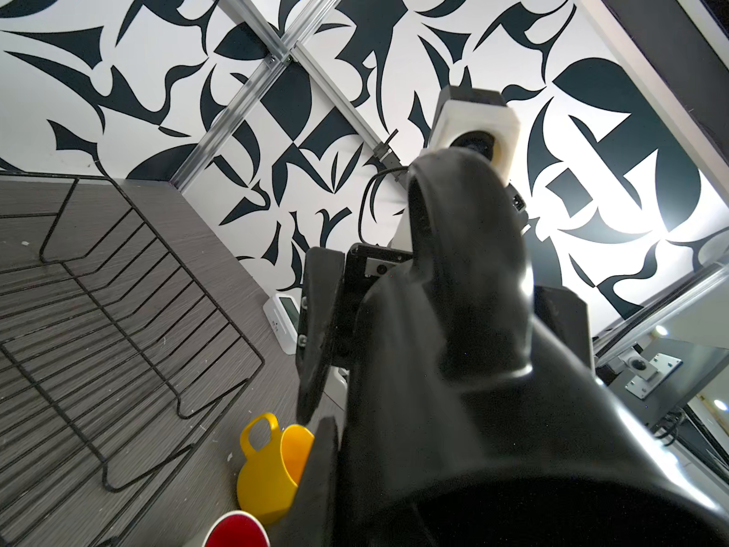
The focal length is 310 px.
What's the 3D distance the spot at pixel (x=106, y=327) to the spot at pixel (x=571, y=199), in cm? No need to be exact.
The 3D distance between the spot at pixel (x=106, y=327) and the spot at pixel (x=571, y=199) comes to 93 centimeters.
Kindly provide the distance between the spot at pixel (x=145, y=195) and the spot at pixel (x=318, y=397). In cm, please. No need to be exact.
The spot at pixel (x=318, y=397) lies at a distance from the spot at pixel (x=145, y=195) of about 73 centimeters.
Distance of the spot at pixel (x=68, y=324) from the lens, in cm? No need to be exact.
Relative to the camera, the spot at pixel (x=68, y=324) sits at a depth of 36 centimeters.
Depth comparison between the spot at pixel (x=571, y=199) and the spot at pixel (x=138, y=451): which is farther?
Of the spot at pixel (x=571, y=199) and the spot at pixel (x=138, y=451), the one with the larger depth is the spot at pixel (x=571, y=199).
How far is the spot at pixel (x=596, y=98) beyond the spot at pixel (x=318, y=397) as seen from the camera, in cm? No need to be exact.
The camera's distance to the spot at pixel (x=596, y=98) is greater than its distance to the spot at pixel (x=318, y=397) by 57 centimeters.
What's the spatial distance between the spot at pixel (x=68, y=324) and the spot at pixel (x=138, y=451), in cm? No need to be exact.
Taking depth into account, the spot at pixel (x=68, y=324) and the spot at pixel (x=138, y=451) are 17 centimeters apart.
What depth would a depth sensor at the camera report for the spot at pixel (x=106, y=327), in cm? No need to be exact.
The spot at pixel (x=106, y=327) appears at a camera distance of 40 centimeters.
